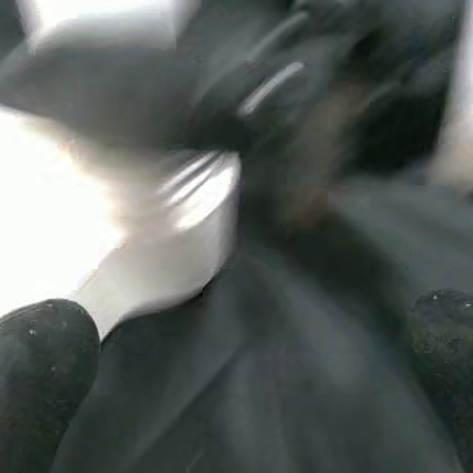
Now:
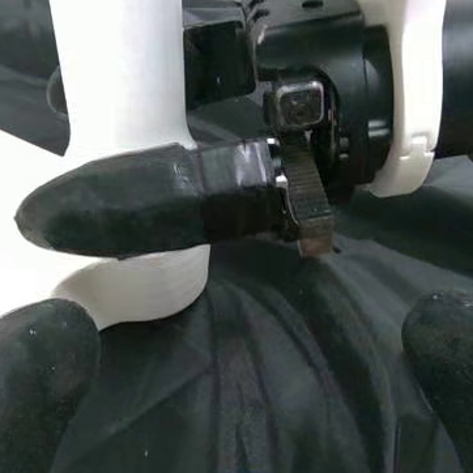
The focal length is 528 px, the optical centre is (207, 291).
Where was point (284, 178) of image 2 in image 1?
moved
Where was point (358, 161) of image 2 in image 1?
moved
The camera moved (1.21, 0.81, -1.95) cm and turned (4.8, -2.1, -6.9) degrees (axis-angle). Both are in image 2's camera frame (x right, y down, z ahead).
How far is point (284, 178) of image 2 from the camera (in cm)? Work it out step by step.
Same point in image 1: it moved, so can't triangulate
Depth ≈ 12.9 cm
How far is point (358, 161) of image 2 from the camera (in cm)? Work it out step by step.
Same point in image 1: it moved, so can't triangulate
Depth ≈ 14.1 cm
